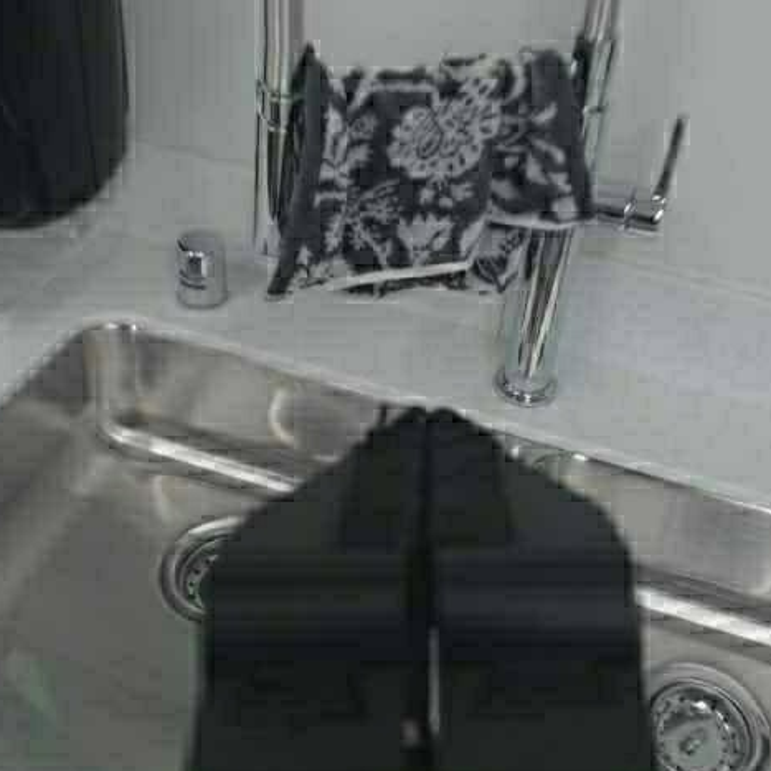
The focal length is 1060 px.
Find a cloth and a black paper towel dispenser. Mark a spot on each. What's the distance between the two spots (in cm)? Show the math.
Cloth: pixel (416, 157), depth: about 61.2 cm
Black paper towel dispenser: pixel (14, 86), depth: about 67.7 cm
Gap across the image: about 26.8 cm
Depth gap = 67.7 - 61.2 = 6.5 cm
Distance = sqrt(gap across the image^2 + depth gap^2) = sqrt(26.8^2 + 6.5^2) = 27.6 cm
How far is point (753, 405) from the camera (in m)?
0.808
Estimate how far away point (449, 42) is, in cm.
72.8
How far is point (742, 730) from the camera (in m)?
0.750
